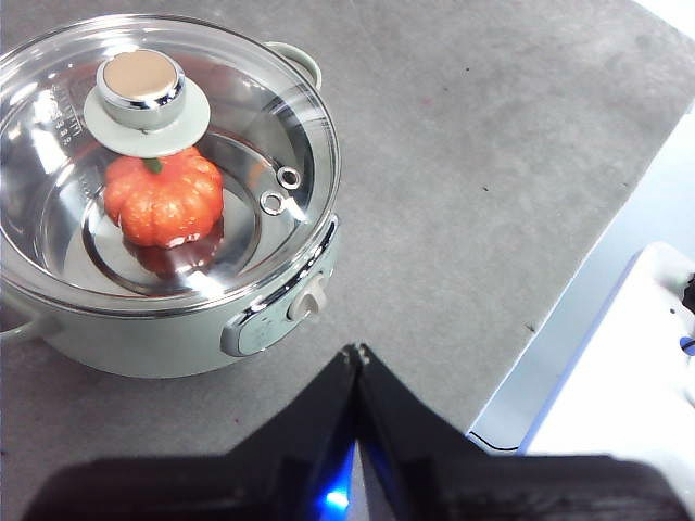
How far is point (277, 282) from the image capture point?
312 mm

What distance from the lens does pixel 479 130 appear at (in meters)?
0.581

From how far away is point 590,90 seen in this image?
2.122ft

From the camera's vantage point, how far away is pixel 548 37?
68.8 centimetres

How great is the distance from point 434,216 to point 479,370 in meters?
0.164

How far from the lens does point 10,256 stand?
281 mm

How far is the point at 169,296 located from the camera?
0.936 feet

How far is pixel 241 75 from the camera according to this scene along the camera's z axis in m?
0.394

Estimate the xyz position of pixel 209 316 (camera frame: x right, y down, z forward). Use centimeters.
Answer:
(-8.7, 3.3, 29.4)

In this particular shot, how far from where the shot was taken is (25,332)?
28.1 cm

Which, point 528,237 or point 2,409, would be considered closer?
point 2,409

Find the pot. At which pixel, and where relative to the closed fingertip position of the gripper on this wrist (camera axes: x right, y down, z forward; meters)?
[164,315], offset (-0.108, 0.004, 0.147)

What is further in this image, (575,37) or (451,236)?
(575,37)

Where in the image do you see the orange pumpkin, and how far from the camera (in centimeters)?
[164,198], 33.4 centimeters

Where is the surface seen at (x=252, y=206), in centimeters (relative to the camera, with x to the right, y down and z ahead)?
(-9.6, -5.1, 45.9)

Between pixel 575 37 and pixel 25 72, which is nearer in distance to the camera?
pixel 25 72

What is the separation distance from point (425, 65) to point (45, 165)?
445 mm

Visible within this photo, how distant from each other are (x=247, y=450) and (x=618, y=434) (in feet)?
1.469

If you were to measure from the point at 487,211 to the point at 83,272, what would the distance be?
14.98 inches
